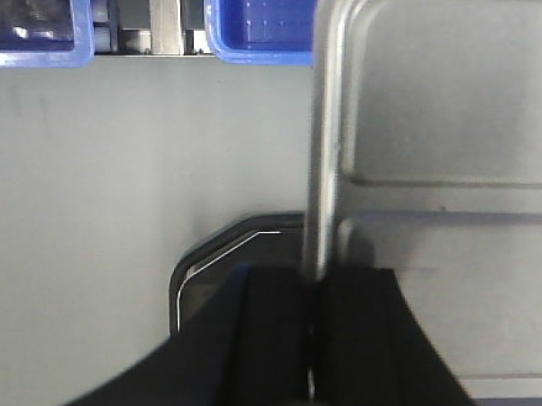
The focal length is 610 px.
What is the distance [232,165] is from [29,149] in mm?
322

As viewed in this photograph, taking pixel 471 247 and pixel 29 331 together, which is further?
pixel 29 331

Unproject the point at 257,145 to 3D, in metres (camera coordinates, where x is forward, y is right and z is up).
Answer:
(1.013, -0.023, 0.098)

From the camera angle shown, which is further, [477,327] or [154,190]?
[154,190]

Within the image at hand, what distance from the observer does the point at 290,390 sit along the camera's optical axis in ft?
0.283

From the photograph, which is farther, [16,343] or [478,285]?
[16,343]

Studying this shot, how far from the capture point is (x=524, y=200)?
12.1cm

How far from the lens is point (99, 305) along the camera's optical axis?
1063 mm

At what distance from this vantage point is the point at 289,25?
772 mm

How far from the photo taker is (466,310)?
0.419 feet

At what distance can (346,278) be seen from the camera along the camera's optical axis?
0.110 metres

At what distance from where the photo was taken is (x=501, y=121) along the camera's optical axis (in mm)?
115

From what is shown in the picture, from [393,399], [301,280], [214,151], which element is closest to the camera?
[393,399]

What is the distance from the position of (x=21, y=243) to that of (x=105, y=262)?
5.31 inches

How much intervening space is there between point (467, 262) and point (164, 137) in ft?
2.988

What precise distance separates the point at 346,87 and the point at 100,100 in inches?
35.89

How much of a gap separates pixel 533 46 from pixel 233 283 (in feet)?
0.239

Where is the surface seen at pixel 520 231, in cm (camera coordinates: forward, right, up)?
(12.3, 5.1, -0.6)

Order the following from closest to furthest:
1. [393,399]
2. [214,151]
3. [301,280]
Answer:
[393,399]
[301,280]
[214,151]

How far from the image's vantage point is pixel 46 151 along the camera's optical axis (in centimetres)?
98.7

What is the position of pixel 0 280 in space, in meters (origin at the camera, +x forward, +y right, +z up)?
(1.036, -0.445, -0.128)

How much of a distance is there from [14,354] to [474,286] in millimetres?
1089

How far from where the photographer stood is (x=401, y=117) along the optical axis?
117 mm
